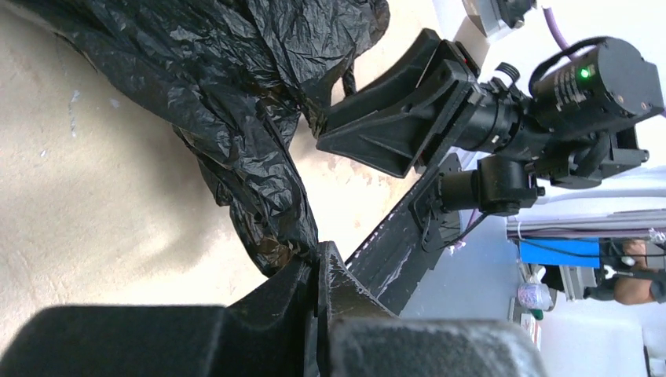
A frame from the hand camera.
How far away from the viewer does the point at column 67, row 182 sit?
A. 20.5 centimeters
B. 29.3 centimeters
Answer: A
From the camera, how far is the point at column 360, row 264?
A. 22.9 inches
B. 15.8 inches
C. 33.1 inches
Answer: B
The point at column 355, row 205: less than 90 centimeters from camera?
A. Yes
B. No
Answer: A
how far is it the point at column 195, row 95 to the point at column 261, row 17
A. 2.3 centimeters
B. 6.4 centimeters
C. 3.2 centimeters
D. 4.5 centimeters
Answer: B
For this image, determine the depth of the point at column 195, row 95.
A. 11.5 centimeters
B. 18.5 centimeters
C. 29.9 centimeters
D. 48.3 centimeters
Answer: B
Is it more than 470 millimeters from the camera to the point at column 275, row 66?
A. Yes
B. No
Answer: B
